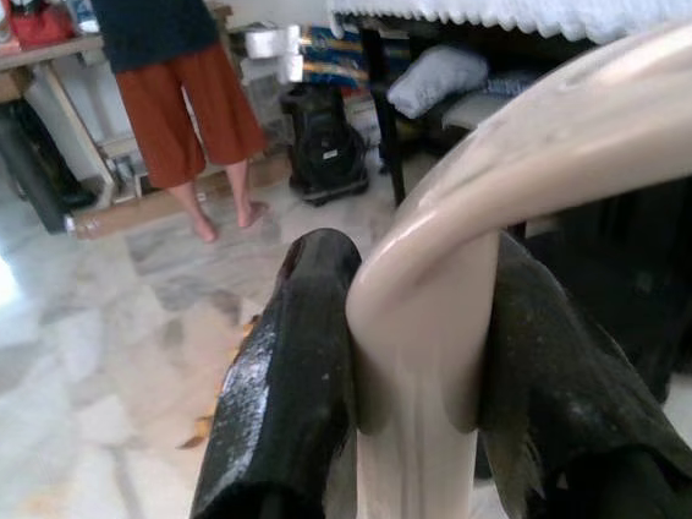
<question>What is the Euclidean distance between the curved handle at (571, 143) and the spot at (410, 322)?</question>
<answer>3.2 cm</answer>
<question>What's the distance from my viewpoint to the spot at (399, 282)?</question>
<answer>6.0 cm</answer>
<question>Report the depth value at the curved handle at (571, 143).</question>
<answer>6.6 cm</answer>
